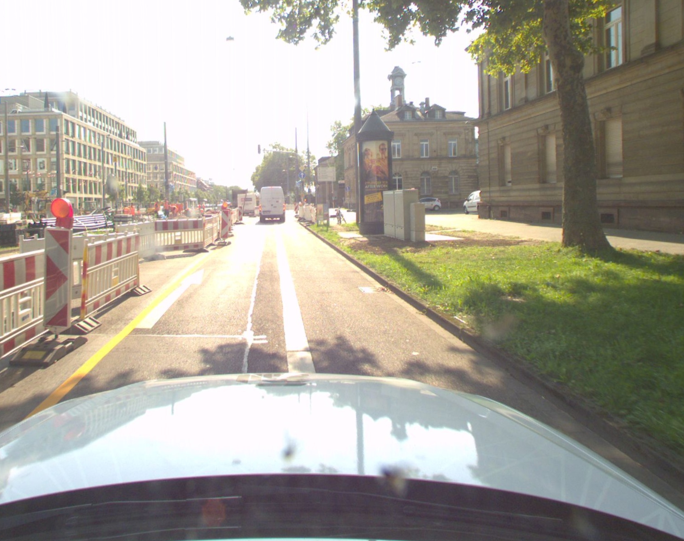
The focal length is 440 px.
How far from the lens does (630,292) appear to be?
6474 millimetres

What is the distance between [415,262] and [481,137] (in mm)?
18511

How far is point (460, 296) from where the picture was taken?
660 cm

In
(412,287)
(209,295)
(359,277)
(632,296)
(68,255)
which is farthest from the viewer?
(359,277)

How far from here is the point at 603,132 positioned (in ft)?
57.4

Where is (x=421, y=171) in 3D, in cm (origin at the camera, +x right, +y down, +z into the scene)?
(903, -1162, 5378)

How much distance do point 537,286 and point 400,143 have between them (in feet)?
158

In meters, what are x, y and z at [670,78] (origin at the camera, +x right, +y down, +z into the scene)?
(9.63, -5.74, 14.47)

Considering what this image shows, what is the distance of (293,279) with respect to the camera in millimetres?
8964

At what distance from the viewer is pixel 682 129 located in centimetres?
1443

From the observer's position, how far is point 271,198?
31979 mm

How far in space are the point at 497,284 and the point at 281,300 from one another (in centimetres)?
333

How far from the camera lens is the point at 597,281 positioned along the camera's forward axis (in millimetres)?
7238

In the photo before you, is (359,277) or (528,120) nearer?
(359,277)

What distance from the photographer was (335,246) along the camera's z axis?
576 inches

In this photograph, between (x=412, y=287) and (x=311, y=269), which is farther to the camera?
(x=311, y=269)

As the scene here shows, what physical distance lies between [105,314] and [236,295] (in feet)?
9.39

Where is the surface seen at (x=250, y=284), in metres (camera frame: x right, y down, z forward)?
(-1.78, 0.26, 8.32)

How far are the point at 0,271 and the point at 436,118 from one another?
53.9m

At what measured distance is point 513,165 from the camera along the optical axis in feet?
76.0

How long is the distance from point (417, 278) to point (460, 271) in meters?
0.96

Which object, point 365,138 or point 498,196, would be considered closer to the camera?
point 365,138

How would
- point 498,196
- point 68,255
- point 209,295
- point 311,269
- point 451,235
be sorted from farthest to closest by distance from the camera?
point 498,196 > point 451,235 > point 311,269 > point 209,295 > point 68,255
